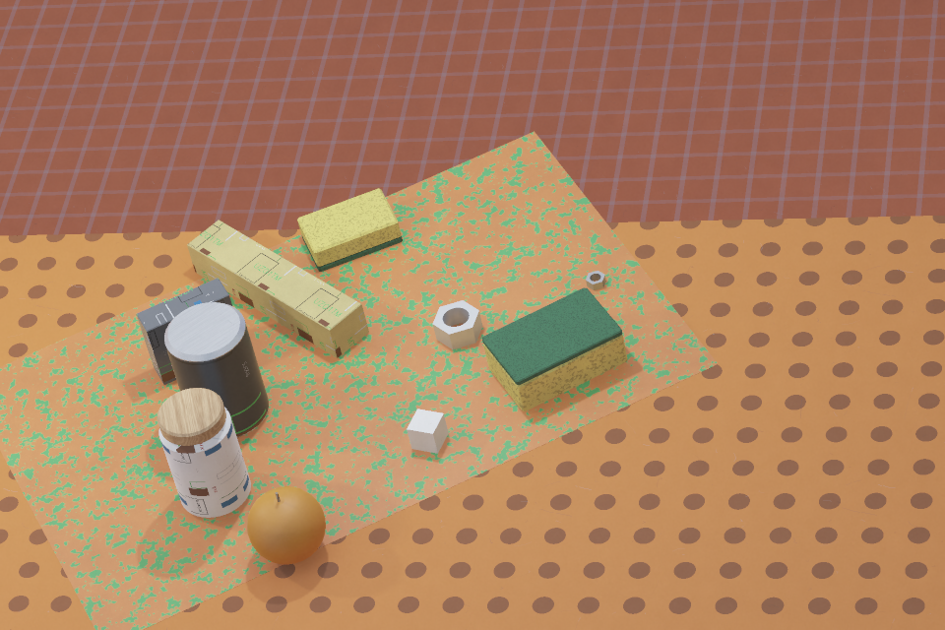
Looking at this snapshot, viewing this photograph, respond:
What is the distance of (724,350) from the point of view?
3.138m

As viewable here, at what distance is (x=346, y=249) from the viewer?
3.294 m

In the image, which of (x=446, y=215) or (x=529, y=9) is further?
(x=529, y=9)

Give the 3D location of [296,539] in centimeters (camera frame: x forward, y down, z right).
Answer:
(300.0, 19.3, -15.1)

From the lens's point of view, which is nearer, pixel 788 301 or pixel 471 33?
pixel 788 301

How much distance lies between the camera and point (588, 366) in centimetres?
312.6

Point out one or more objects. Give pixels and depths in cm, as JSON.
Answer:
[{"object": "jar", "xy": [203, 453], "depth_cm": 303.3}, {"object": "can", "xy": [219, 360], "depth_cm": 309.1}]

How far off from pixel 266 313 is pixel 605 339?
348 mm

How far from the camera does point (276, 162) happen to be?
15.144 feet

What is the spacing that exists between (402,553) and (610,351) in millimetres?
273

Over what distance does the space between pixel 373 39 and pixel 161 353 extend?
1.623 m

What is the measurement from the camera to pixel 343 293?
10.562ft

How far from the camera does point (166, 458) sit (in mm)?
3064

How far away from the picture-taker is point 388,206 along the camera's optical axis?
331.1 cm

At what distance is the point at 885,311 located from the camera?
3140 mm

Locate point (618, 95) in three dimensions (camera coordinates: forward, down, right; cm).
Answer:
(459.6, -28.8, 19.2)

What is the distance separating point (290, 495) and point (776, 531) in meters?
0.418

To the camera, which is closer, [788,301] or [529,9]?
[788,301]
